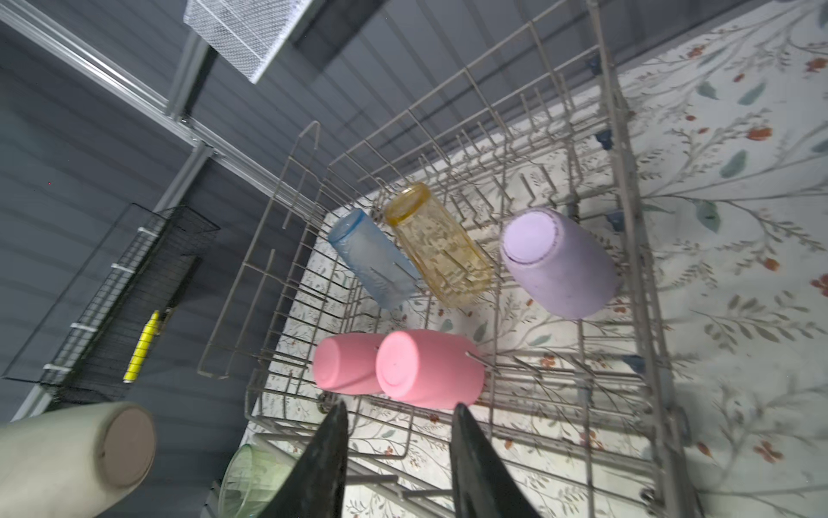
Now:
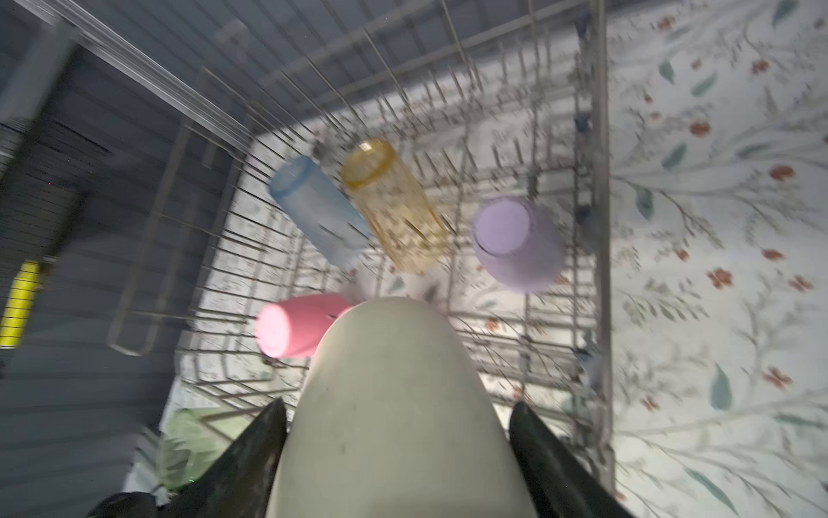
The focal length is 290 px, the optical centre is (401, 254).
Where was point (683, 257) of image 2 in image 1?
[772, 266]
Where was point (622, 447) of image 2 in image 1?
[737, 512]
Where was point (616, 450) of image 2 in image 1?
[728, 514]
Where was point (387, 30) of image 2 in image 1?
[430, 109]
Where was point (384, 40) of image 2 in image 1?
[427, 118]
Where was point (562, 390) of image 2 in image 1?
[641, 435]
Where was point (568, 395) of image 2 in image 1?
[648, 441]
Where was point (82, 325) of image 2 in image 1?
[180, 372]
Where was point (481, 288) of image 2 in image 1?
[532, 323]
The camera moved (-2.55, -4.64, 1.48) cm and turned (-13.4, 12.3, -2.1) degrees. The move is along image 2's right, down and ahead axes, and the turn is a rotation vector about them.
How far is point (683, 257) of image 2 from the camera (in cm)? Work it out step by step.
Same point in image 1: (772, 266)
Lens distortion: small
Corrected for the turn = (772, 266) rotated by (13.4, -12.3, 2.1) degrees = (645, 212)
Disparity in y = 212 − 257 = -45 px
Pixels from centre = 212 − 254 = -42 px
Depth = (focal length × move down − pixels from centre × move ahead) ÷ disparity = (290 × (-4.64) − (-42) × 1.48) ÷ (-45) = (-1345.6 − (-62.16)) ÷ (-45) = -1283.44 ÷ (-45) = 28.5 cm
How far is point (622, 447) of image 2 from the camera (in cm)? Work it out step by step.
Same point in image 1: (737, 512)
Lens distortion: small, but non-square pixels can throw off triangulation
Estimated depth ≈ 26.4 cm
